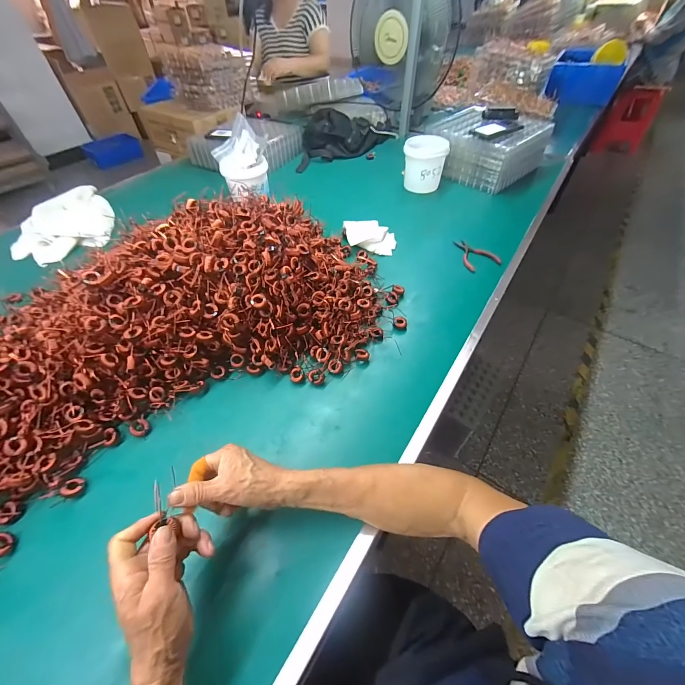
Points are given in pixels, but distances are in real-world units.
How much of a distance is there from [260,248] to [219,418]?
11.42 inches

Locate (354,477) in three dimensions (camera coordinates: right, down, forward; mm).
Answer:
(15, 161, 371)

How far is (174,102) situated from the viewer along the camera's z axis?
146.5 centimetres

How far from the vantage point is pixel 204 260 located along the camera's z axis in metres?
0.49

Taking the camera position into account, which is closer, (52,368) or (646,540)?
(52,368)

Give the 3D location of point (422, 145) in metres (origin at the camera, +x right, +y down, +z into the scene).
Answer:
(0.223, -0.551, 0.871)

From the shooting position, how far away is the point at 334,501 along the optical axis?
366mm

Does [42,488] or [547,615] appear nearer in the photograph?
[547,615]

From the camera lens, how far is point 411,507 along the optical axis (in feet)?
1.20

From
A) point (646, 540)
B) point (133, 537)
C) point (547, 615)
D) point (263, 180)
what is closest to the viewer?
point (547, 615)

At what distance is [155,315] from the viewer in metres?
0.48

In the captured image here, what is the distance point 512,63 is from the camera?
1.26 meters

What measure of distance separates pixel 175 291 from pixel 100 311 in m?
0.12

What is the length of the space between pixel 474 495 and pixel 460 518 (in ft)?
0.10

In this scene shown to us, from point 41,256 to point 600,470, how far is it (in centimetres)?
179.9

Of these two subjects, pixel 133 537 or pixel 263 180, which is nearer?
pixel 133 537

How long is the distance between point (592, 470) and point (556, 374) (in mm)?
400

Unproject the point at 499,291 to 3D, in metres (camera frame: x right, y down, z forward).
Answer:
(0.332, -0.108, 0.659)

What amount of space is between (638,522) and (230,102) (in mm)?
2243

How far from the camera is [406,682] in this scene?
396mm

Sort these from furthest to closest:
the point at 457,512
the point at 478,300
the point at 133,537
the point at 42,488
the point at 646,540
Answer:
the point at 646,540 > the point at 478,300 > the point at 42,488 > the point at 457,512 > the point at 133,537

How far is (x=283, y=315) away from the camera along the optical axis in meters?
0.53

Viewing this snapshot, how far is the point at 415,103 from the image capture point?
1239 mm
